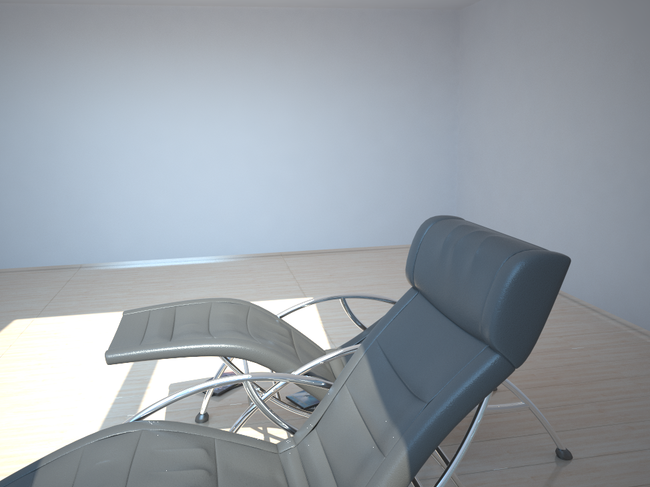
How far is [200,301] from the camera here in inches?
120

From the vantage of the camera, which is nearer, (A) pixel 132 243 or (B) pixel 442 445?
(B) pixel 442 445

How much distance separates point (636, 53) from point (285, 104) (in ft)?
12.6

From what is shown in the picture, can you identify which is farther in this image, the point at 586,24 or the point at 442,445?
the point at 586,24

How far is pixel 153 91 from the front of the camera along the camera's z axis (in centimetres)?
673

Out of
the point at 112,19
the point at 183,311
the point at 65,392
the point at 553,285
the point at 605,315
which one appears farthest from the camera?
the point at 112,19

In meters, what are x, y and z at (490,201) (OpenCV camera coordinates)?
(1.89, -0.48, 6.76)

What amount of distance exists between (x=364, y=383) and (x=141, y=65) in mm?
5644

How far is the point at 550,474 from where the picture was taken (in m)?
2.73

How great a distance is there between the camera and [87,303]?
5.50 m

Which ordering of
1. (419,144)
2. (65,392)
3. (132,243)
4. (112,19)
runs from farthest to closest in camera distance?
1. (419,144)
2. (132,243)
3. (112,19)
4. (65,392)

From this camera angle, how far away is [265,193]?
23.7 ft

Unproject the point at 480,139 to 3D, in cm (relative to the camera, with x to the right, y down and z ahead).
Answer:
(182, -121, 693)

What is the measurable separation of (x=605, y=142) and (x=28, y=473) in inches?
179

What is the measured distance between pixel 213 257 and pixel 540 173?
3.85m

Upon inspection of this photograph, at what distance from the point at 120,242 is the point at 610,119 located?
5.30m

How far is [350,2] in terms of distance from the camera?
664 cm

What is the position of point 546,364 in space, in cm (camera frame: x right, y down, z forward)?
(147, 80, 395)

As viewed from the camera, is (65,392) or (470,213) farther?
(470,213)

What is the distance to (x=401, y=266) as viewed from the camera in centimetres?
670

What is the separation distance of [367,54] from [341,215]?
1983mm

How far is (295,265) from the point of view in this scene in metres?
6.86

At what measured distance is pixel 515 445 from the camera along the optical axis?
117 inches
